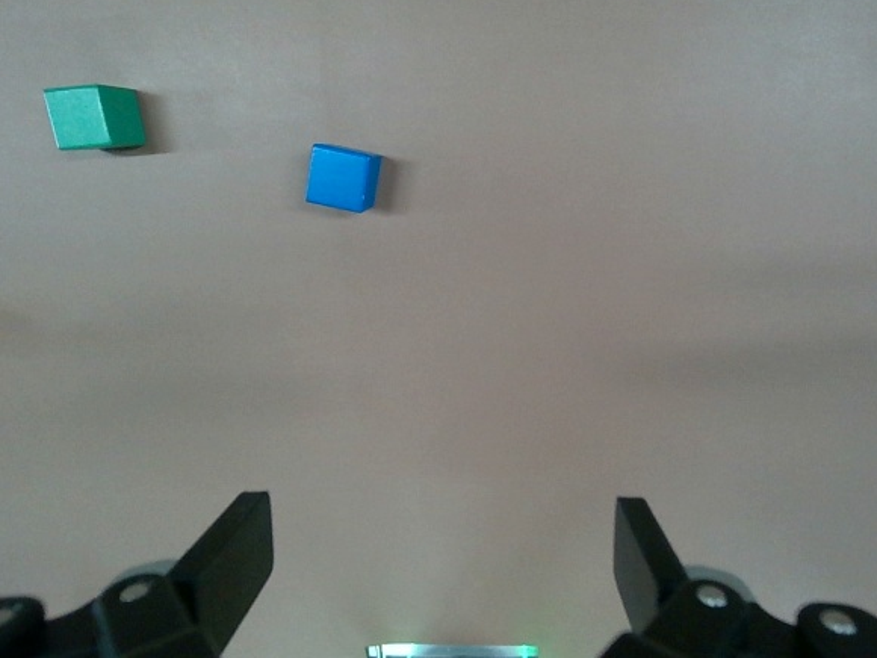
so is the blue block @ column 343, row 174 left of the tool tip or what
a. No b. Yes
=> b.
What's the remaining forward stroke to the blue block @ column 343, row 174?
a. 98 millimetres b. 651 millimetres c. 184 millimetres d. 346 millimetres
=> d.
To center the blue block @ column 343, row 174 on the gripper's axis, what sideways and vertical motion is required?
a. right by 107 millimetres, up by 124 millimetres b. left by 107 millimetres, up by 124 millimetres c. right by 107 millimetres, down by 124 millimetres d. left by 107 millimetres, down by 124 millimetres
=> b.
